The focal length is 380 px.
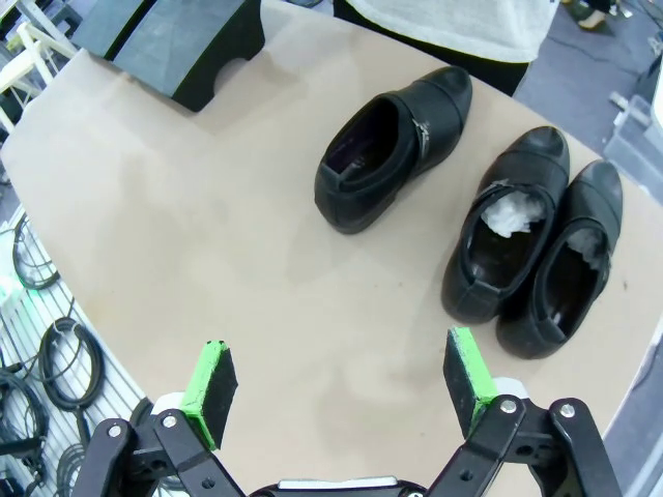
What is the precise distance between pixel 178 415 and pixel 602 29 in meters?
2.663

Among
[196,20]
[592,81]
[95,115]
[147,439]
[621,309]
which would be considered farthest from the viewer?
[592,81]

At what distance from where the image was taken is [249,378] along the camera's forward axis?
0.388 m

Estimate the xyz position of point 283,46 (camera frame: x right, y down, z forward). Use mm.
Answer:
(-77, -334, 523)

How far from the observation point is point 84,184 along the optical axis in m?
0.510

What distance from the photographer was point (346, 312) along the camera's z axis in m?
0.395

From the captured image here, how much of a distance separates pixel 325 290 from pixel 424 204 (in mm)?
148

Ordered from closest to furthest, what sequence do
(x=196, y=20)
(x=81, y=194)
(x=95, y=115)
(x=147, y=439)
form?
(x=147, y=439) < (x=196, y=20) < (x=81, y=194) < (x=95, y=115)

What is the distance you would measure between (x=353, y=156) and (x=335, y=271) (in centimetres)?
12.7

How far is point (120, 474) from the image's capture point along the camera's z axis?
0.072 m

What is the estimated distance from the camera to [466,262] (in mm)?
303

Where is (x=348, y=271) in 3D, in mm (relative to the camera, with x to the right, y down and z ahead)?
(18, 15, 407)

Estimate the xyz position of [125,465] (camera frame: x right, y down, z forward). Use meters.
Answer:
(-0.053, 0.053, 0.075)

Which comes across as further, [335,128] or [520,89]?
[520,89]

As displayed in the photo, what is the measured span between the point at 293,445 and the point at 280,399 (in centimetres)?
5.3

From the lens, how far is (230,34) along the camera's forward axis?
45.8 cm

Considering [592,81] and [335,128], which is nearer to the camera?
[335,128]

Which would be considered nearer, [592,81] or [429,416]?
[429,416]

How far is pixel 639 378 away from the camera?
106.7 centimetres

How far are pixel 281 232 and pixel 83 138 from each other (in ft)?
1.456

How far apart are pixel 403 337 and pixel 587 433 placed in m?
0.309

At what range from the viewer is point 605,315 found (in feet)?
1.141

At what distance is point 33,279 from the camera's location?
0.640 m
